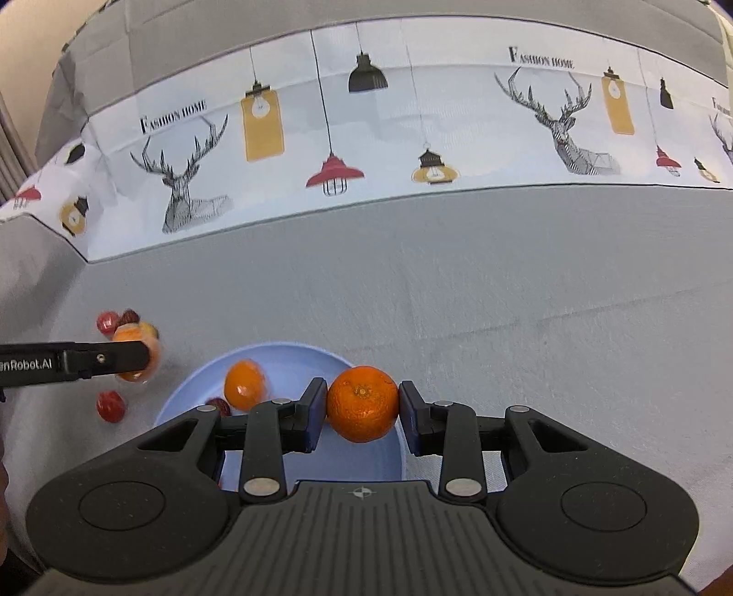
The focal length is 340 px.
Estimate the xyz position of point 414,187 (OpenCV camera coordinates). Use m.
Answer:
(0.065, -0.157, 0.424)

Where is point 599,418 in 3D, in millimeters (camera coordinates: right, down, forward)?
(180, 84, 208)

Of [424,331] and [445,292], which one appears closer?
[424,331]

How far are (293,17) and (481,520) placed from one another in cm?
58.9

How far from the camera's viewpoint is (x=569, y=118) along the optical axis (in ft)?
1.397

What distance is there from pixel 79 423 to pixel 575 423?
46.9 centimetres

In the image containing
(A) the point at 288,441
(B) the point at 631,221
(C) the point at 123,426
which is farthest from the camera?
(B) the point at 631,221

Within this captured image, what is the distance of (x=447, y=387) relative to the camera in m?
0.252

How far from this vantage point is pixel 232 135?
0.458m

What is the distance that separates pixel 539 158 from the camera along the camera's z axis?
0.430 metres

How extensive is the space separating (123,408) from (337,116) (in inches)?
18.13

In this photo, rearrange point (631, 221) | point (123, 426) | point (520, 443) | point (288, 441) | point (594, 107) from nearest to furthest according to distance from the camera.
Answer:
point (520, 443), point (288, 441), point (123, 426), point (631, 221), point (594, 107)

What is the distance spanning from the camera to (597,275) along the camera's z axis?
0.295 metres

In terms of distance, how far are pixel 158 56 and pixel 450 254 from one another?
561 mm

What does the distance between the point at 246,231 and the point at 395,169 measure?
21.7cm

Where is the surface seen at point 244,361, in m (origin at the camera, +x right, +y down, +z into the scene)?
(-0.094, 0.041, 0.257)

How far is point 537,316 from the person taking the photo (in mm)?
278

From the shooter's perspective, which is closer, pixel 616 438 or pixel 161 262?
pixel 616 438

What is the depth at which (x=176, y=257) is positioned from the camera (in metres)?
0.410

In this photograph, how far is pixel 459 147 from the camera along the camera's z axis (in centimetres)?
44.6

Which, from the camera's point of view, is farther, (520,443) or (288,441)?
(288,441)

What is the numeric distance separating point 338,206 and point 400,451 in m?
0.315

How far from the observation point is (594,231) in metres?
0.336
